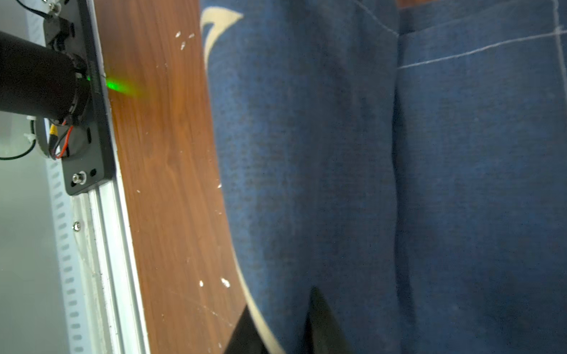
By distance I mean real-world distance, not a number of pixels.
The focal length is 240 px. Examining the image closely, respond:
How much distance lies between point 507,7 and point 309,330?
0.148 metres

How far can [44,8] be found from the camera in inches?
10.63

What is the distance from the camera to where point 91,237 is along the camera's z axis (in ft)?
0.779

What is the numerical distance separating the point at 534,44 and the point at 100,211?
0.330 meters

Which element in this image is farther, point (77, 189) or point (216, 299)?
point (77, 189)

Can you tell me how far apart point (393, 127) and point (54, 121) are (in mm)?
308

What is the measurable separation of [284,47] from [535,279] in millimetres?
135

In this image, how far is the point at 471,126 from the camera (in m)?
0.113

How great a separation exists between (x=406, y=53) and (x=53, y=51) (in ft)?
0.989

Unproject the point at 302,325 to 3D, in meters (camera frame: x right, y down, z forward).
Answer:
(0.005, 0.039, 0.071)

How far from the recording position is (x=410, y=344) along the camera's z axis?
0.420ft

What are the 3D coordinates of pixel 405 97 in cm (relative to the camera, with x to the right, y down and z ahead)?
(6.0, -3.8, 12.3)

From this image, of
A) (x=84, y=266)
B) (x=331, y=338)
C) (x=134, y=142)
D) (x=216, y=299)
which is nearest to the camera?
(x=331, y=338)

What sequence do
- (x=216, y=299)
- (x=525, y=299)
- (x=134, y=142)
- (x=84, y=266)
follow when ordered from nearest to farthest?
(x=525, y=299) → (x=216, y=299) → (x=134, y=142) → (x=84, y=266)

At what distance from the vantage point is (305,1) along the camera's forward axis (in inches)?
3.05

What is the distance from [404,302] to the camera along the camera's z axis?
128 mm

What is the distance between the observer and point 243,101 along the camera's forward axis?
6.6 cm

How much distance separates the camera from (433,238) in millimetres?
122

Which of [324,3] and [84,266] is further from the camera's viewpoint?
[84,266]

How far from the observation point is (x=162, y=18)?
19.7 cm

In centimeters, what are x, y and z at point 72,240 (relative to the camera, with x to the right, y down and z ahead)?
(-22.7, 6.3, 25.0)

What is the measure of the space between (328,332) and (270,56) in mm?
74

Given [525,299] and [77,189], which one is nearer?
[525,299]
